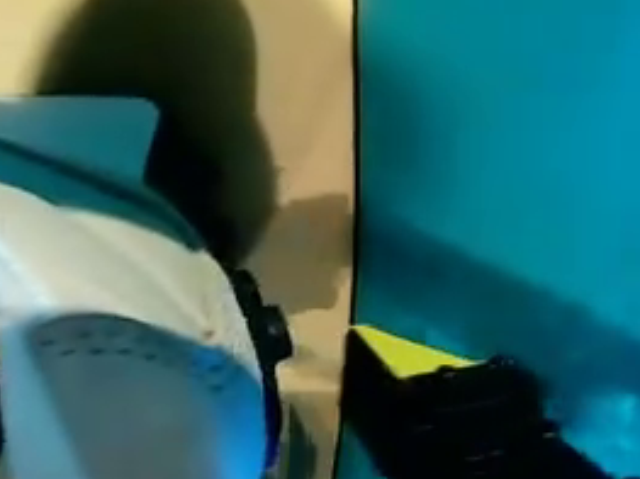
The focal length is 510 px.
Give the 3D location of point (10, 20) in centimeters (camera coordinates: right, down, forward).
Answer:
(-8.2, -5.8, 11.0)

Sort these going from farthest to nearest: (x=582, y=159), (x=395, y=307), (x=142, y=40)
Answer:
(x=395, y=307) > (x=142, y=40) > (x=582, y=159)

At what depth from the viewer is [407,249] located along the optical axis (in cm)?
14.2

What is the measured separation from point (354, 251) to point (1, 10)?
132 mm

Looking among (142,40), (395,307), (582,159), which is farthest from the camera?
(395,307)

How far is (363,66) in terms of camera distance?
150 mm

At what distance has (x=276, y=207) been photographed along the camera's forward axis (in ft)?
0.51

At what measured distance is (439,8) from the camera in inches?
4.37

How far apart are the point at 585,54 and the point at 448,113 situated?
0.04m

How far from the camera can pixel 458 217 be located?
0.393ft

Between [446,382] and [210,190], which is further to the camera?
[210,190]

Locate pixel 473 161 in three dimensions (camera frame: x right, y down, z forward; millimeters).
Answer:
(35, -16, 111)

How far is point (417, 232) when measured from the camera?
137 mm

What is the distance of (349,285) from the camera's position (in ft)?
0.57

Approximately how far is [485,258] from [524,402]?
36 mm

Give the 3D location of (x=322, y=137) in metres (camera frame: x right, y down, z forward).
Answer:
(0.001, -0.031, 0.155)

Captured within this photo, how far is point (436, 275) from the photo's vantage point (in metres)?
0.13

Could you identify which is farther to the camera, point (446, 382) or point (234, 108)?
point (234, 108)

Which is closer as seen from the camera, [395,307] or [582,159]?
[582,159]

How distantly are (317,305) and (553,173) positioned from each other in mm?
98

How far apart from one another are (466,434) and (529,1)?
0.08 meters

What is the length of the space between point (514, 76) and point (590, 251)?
37mm

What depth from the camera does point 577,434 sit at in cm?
8.7
